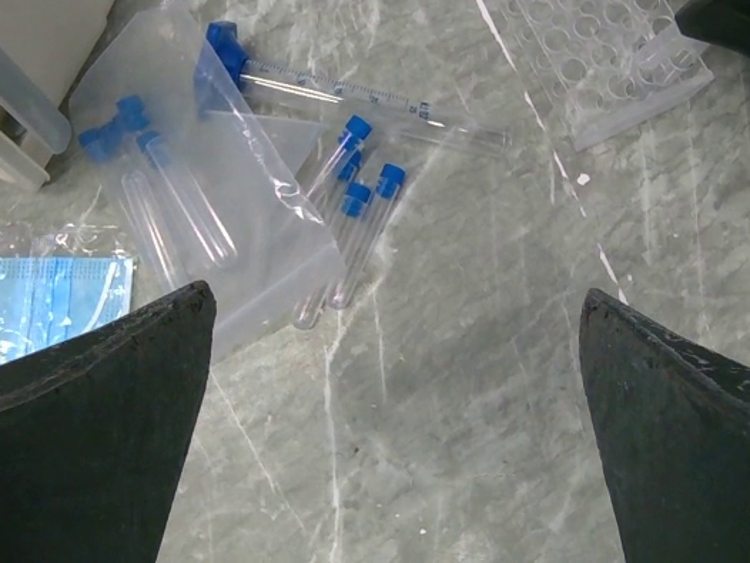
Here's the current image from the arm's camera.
If the next step is grabbing the packaged blue face mask seen at (x=30, y=300), which way, right or left in the camera image, should the gripper head?

left

If the gripper ignored the item closer to the image's top edge, which of the packaged blue face mask seen at (x=30, y=300) or the blue cap seen at (x=391, y=178) would it pick?

the packaged blue face mask

If a robot that mixes up left and right were told to grab the one on the right in this view, which of the packaged blue face mask seen at (x=30, y=300) or the blue cap seen at (x=391, y=178) would it grab?

the packaged blue face mask

If this image were a map with north pointing down, which of the blue cap seen at (x=391, y=178) or the packaged blue face mask seen at (x=30, y=300) would lie further north?

the packaged blue face mask

